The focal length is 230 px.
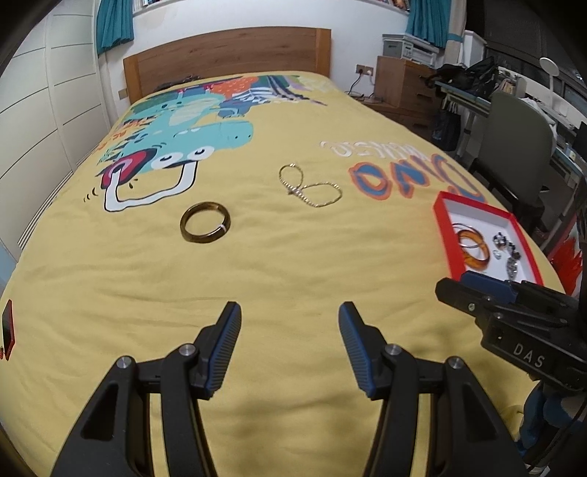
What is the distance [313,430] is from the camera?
0.481 feet

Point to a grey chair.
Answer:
(514,147)

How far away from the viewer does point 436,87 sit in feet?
3.506

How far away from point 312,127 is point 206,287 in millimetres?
552

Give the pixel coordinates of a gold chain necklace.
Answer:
(311, 188)

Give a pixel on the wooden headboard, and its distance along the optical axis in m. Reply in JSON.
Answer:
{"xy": [228, 59], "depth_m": 1.138}

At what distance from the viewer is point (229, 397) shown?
167 mm

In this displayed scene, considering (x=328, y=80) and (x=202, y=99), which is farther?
(x=328, y=80)

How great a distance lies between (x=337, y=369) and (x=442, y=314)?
0.144 metres

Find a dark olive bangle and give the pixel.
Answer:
(206, 223)

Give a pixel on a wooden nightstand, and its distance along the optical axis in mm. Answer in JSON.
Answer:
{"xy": [400, 84], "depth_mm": 1211}

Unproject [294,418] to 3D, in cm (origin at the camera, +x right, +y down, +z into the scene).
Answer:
(0.3, 14.9, 15.5)

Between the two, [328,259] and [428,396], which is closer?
[428,396]

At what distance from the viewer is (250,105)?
2.604 ft

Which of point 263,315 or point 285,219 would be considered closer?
point 263,315

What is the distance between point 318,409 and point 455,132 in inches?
78.11

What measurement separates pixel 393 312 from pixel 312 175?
0.270 meters

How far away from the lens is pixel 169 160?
44.8 cm

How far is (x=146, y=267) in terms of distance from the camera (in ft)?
0.855

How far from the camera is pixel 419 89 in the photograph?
120.1 cm

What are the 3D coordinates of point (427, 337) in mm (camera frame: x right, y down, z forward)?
(148, 97, 198)

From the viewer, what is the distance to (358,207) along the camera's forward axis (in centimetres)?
32.9
